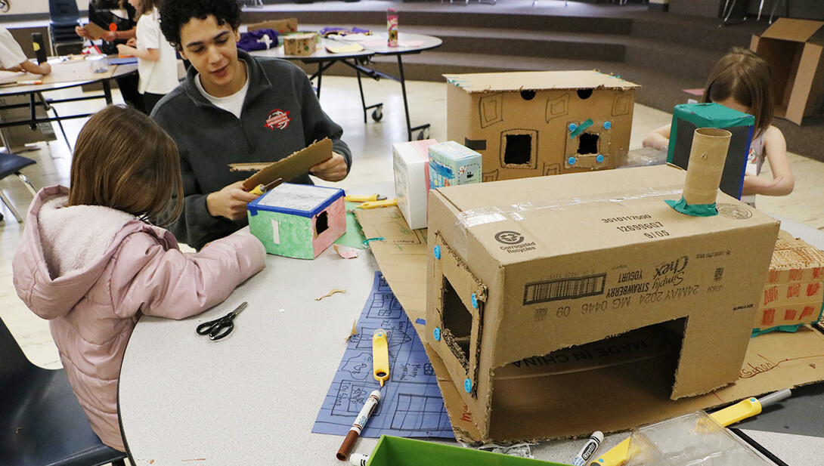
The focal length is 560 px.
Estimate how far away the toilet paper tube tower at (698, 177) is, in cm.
75.9
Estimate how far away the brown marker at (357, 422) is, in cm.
80.2
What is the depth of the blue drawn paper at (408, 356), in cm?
89.0
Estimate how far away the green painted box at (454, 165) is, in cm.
115.9
